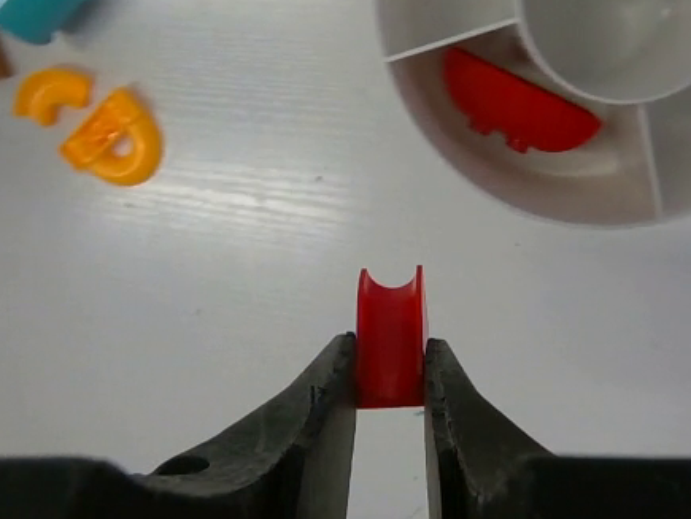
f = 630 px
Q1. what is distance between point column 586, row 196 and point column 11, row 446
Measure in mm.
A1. 398 mm

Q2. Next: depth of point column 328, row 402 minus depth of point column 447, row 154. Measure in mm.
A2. -105 mm

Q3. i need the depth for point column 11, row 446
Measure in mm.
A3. 428 mm

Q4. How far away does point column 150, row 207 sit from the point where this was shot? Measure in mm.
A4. 344 mm

